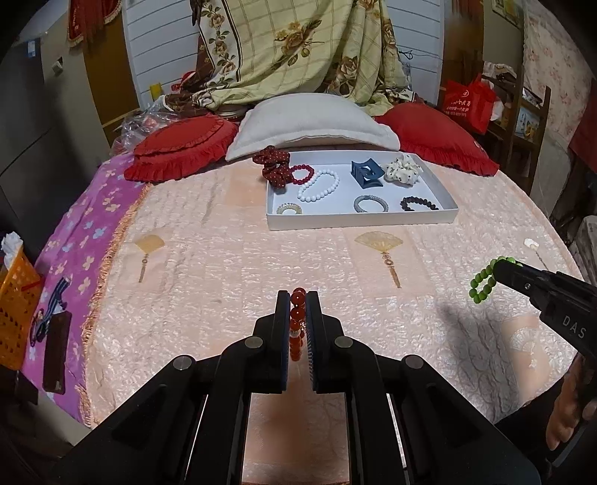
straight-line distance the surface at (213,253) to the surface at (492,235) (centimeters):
50.4
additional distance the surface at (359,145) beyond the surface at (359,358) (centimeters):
48.3
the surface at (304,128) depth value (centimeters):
49.3
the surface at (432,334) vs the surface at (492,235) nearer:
surface at (432,334)
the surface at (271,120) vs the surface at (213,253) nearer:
surface at (213,253)
